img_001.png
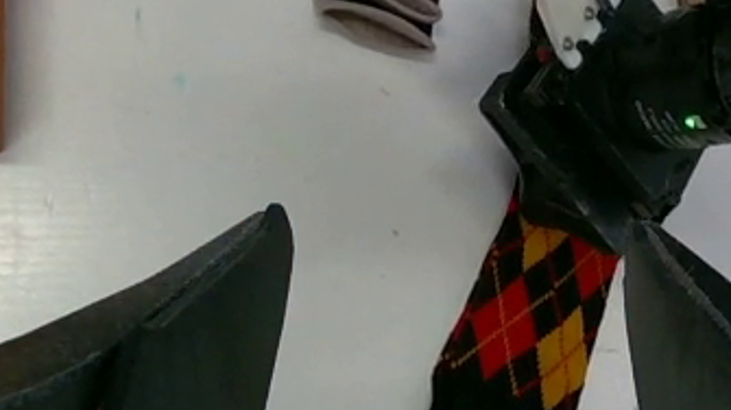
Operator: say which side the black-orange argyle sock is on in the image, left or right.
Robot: right
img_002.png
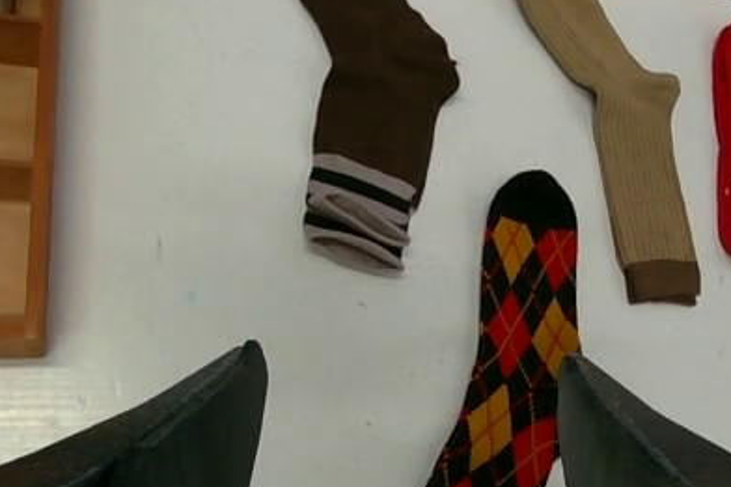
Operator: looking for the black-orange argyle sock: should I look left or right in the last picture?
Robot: right
